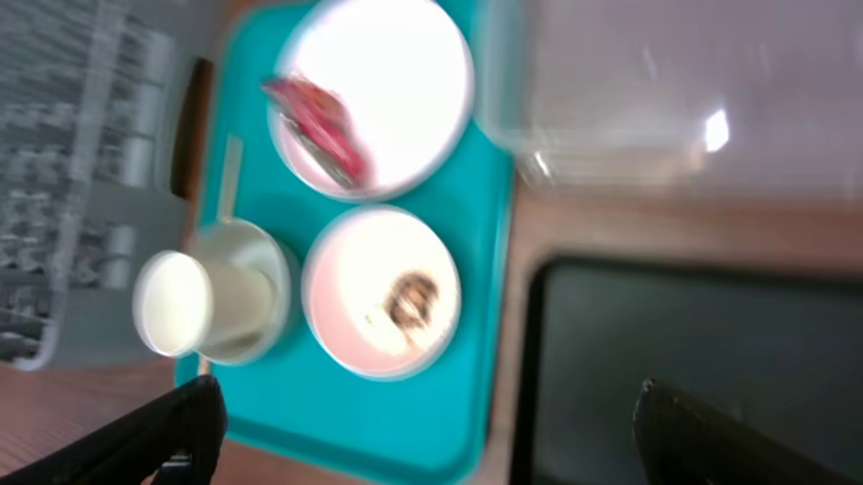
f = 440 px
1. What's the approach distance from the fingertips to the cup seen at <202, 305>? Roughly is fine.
Approx. 8 inches.
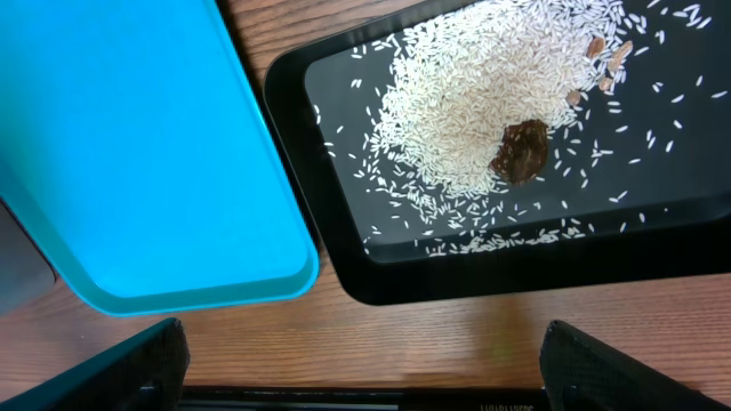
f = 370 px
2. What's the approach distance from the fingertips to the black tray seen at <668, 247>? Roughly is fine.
Approx. 5 inches.
